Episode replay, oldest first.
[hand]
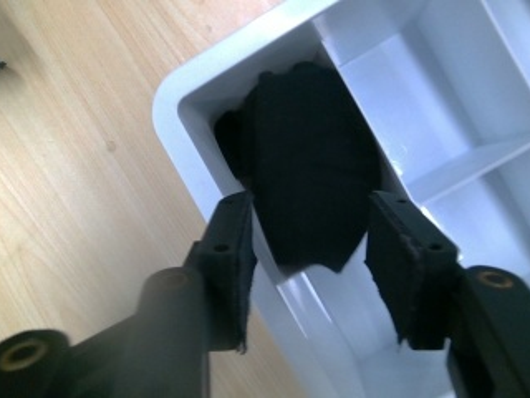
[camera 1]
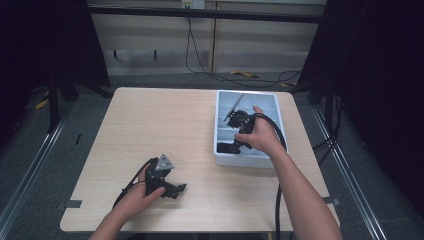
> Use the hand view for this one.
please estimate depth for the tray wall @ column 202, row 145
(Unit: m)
Somewhere near 0.129 metres.
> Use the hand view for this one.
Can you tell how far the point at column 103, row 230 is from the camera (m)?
It's about 0.210 metres away.
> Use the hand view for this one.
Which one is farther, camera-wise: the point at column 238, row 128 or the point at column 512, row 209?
the point at column 512, row 209
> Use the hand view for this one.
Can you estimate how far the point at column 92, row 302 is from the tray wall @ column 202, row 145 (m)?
It comes to 0.141 metres.
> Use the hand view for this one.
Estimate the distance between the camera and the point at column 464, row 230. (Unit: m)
0.187 metres, roughly.
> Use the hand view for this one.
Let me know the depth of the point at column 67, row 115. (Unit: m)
0.207 metres.
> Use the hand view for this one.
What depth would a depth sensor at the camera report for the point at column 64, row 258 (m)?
Around 0.214 metres.
